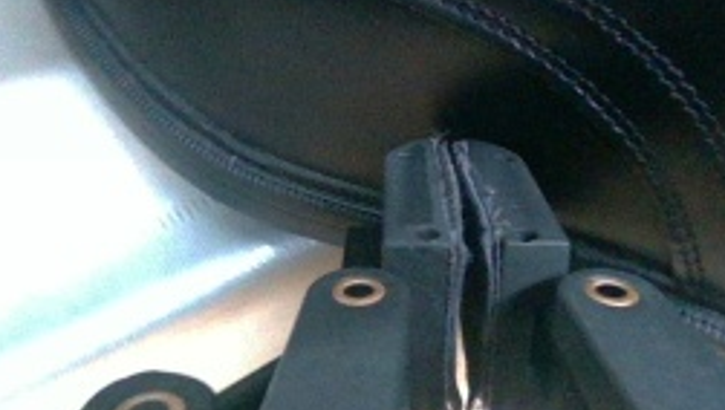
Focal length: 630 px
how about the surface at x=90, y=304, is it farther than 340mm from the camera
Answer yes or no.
no
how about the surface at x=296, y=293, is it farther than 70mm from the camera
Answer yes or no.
yes
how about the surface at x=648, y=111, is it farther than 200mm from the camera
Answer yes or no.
no
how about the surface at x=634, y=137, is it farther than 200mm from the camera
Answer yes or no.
no
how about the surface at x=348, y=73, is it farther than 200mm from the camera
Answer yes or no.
no
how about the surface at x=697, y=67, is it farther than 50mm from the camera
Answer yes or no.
yes
